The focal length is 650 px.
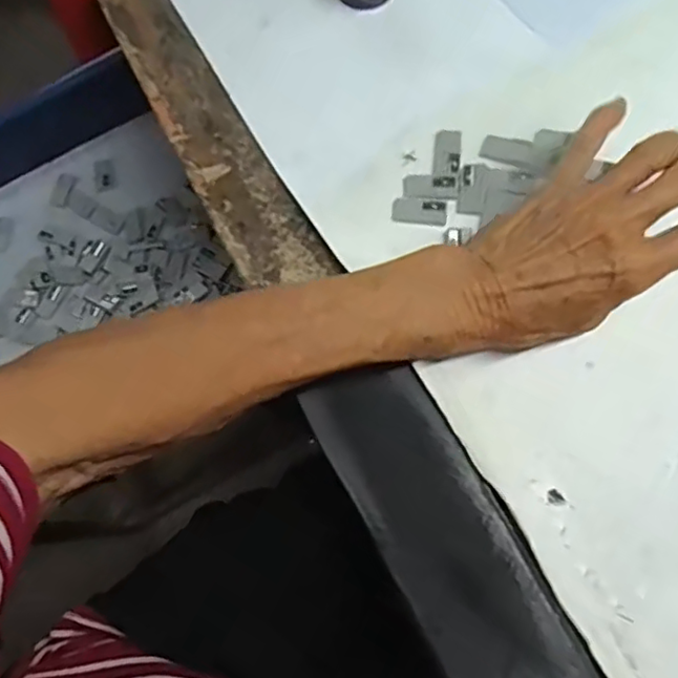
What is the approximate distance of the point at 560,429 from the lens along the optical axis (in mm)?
316

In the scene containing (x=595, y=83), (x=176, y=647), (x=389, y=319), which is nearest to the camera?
(x=389, y=319)

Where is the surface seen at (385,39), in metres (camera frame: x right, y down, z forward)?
(0.028, -0.177, 0.382)

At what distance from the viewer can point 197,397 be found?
253 millimetres

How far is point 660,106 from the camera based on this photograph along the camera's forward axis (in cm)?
36.0

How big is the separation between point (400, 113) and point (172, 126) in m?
0.131

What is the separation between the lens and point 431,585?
0.294 meters

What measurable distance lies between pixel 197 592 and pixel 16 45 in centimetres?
103.7

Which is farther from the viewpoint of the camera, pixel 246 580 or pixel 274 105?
pixel 246 580

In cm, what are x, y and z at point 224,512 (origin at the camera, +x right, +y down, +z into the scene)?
(-9.7, 14.6, 55.6)

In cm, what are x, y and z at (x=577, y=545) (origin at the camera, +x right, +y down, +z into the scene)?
(11.0, 9.5, 30.2)

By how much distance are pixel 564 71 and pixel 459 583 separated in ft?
0.928

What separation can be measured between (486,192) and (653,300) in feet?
0.334

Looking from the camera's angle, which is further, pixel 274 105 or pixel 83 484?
pixel 274 105

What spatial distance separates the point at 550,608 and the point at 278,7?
0.362 m

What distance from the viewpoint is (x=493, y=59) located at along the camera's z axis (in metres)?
0.373

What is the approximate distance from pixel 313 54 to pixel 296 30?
0.82 inches

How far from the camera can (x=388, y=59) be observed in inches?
14.86

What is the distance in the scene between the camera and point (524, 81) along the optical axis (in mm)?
368

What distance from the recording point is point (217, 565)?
54.7 centimetres

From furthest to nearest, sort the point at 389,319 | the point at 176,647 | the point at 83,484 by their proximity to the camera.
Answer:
the point at 176,647 > the point at 389,319 > the point at 83,484

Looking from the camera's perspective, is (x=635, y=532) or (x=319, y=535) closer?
(x=635, y=532)

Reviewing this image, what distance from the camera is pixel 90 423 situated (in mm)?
231
